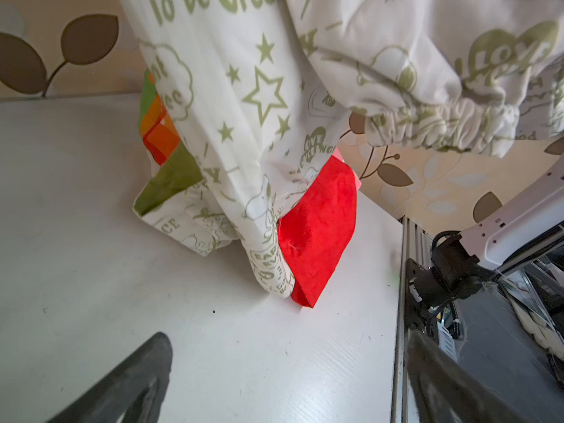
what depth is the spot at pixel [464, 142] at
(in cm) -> 15.4
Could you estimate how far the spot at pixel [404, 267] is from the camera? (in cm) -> 55.4
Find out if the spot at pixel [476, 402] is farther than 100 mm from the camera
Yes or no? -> No.
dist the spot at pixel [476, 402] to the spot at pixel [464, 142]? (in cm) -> 14.9
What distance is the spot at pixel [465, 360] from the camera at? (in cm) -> 43.8
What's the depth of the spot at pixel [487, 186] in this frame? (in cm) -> 63.0
